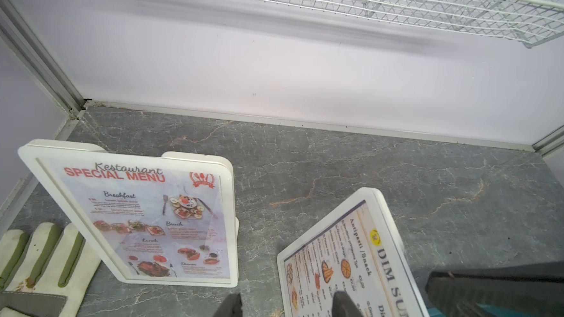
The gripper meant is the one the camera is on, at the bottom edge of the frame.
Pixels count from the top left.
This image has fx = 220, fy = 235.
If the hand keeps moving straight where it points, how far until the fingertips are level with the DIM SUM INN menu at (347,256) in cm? 7.8 cm
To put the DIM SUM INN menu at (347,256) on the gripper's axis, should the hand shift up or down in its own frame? Down
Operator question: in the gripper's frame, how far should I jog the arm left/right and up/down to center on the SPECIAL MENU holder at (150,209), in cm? Left by 13.1 cm and down by 3.0 cm
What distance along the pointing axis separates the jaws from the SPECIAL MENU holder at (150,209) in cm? 11.8 cm
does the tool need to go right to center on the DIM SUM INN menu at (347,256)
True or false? True
